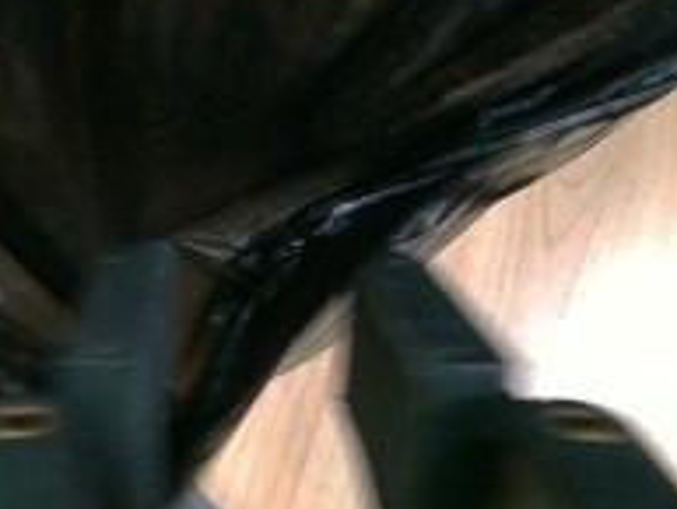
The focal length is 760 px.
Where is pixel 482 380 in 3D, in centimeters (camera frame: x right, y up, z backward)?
(1.5, -1.4, -8.4)

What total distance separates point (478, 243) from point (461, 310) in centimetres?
18.5

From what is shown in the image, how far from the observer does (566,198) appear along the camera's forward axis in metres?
0.30

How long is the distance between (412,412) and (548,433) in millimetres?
13

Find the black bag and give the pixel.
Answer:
(289, 93)

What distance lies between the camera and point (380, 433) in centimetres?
9.2

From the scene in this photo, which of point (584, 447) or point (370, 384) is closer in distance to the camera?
point (584, 447)

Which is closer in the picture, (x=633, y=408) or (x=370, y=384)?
(x=370, y=384)

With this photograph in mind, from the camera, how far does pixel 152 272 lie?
10.8 cm

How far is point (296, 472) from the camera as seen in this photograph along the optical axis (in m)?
0.22

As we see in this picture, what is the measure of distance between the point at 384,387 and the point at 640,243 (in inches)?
9.25

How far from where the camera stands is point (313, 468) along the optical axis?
226 mm

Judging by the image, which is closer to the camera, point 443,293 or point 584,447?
point 584,447

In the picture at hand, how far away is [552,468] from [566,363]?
205 millimetres

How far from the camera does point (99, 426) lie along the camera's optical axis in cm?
7.9

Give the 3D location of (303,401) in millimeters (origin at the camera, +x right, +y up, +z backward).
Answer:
(-11, -46, -234)

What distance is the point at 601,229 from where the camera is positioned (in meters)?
0.30

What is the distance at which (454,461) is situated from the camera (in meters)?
0.08
